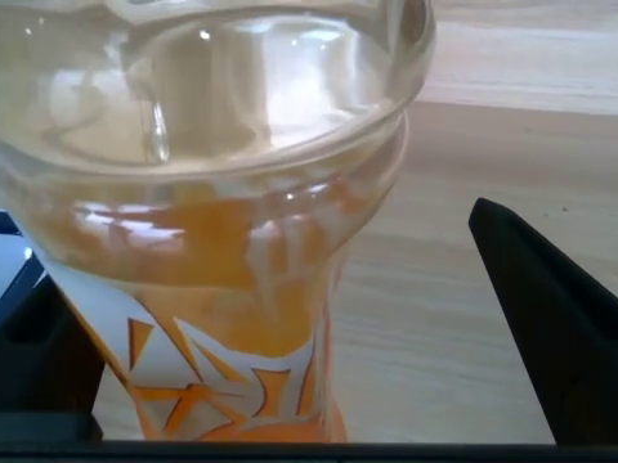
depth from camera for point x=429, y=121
Roughly 15.4 in.
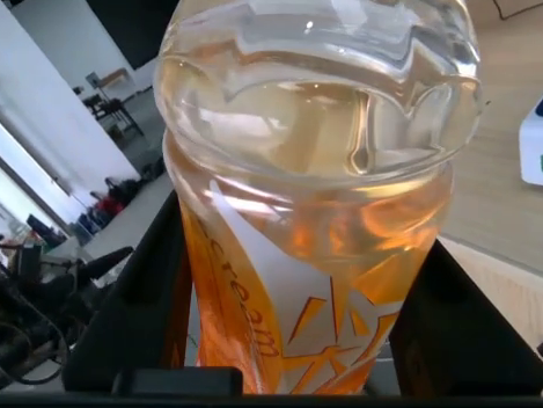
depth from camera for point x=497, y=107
Roughly 16.0 in.
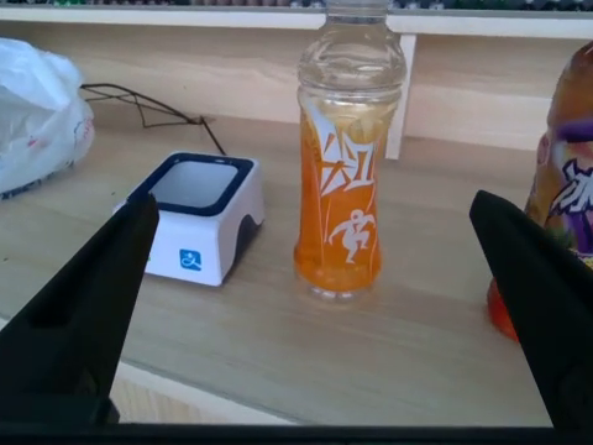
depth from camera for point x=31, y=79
Roughly 21.4 in.
